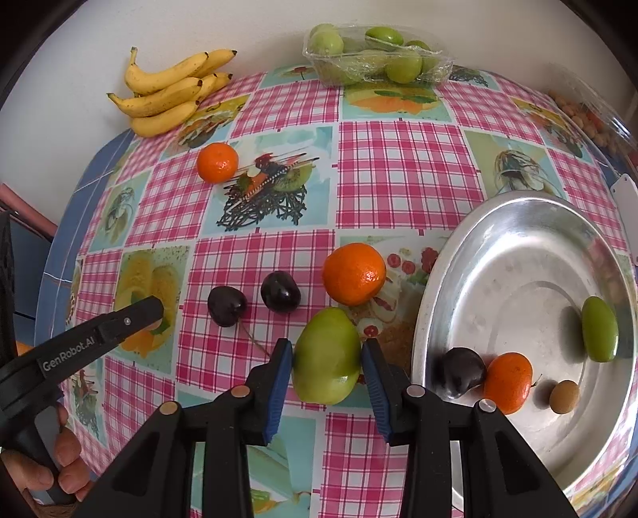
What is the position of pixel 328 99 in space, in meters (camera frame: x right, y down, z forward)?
(0.006, -0.206, 0.224)

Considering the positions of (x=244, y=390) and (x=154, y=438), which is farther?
(x=244, y=390)

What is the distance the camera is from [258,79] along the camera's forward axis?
0.280m

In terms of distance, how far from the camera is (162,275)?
0.192 m

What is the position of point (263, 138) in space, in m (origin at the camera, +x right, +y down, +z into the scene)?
(-0.062, -0.148, 0.218)

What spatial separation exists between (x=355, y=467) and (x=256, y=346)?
10.6 cm

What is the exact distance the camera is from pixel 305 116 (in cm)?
21.7

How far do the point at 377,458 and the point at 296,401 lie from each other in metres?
0.065

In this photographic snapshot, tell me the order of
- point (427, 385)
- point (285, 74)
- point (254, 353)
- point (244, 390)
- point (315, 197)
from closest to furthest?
point (244, 390), point (427, 385), point (254, 353), point (315, 197), point (285, 74)

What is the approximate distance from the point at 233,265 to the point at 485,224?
180mm

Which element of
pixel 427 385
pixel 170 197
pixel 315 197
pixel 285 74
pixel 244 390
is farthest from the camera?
pixel 285 74

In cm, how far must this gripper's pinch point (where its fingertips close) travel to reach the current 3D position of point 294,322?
3.8

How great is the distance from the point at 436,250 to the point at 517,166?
0.142m

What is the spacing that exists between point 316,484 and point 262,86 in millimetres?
453

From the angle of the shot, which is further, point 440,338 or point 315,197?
point 315,197

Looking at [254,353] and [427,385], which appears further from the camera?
[254,353]

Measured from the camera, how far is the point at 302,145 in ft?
0.675

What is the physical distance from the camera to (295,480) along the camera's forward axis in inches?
4.89

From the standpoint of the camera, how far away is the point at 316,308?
0.160 metres

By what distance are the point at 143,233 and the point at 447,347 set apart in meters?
0.303

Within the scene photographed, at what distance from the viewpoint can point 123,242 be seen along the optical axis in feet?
0.724

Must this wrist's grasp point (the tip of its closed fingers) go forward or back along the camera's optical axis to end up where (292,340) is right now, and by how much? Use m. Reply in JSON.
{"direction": "forward", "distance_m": 0.027}

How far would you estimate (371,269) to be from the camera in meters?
0.129

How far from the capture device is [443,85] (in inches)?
8.40

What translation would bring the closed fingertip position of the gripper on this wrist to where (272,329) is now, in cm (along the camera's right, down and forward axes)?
(-3.5, -0.4, 3.2)

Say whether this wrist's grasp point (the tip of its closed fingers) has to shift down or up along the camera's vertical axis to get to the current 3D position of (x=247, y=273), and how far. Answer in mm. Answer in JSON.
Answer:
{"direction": "up", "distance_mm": 42}

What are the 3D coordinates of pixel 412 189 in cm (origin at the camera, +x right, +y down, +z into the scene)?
(7.0, -7.2, 17.3)
